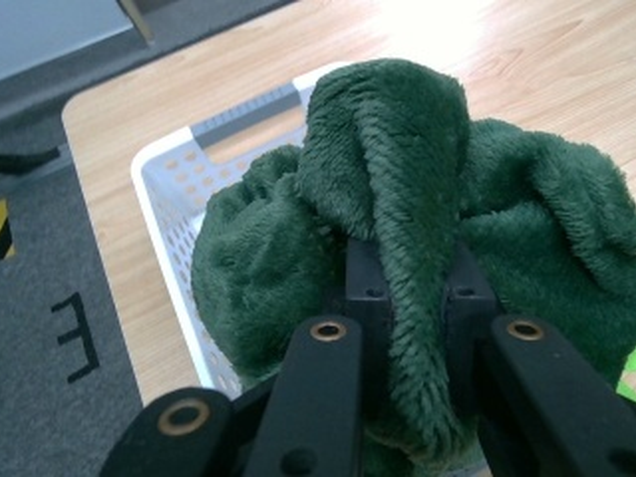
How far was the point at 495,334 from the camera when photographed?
0.227 ft

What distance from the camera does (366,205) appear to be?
0.093 meters

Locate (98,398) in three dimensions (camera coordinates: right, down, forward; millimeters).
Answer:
(-450, 330, 929)

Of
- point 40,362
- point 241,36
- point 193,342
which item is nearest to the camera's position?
point 193,342

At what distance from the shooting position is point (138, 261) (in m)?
0.353

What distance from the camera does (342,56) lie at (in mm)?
418

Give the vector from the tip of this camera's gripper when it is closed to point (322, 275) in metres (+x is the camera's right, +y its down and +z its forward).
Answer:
(-0.019, 0.001, -0.012)

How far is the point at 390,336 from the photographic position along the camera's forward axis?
0.079 meters

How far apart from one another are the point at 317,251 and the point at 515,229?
46 mm

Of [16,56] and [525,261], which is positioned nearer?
[525,261]

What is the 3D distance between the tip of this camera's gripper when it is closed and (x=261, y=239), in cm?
3.6

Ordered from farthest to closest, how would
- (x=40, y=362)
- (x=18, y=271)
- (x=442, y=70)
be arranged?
(x=18, y=271) → (x=40, y=362) → (x=442, y=70)

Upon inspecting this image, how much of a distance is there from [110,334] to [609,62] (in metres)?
1.015

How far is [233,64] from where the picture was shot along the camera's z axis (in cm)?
43.5

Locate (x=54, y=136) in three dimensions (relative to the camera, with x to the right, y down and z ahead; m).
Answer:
(-0.725, -0.284, 1.260)

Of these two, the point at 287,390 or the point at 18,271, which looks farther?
the point at 18,271

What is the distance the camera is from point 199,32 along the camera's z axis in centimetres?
136.9

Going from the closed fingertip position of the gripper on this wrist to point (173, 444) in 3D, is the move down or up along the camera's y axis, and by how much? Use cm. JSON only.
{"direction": "down", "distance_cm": 1.8}

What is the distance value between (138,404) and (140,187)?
76.5cm

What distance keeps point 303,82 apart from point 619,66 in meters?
0.290

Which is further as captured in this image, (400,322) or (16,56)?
(16,56)

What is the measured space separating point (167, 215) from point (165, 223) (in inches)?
0.53

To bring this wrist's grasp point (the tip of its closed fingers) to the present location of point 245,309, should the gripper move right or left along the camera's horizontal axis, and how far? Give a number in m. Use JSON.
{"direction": "left", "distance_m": 0.036}

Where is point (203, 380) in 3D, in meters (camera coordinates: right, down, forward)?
(-0.058, 0.073, 0.226)

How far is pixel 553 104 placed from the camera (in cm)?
35.6

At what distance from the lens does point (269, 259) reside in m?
0.098

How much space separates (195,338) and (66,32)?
4.527ft
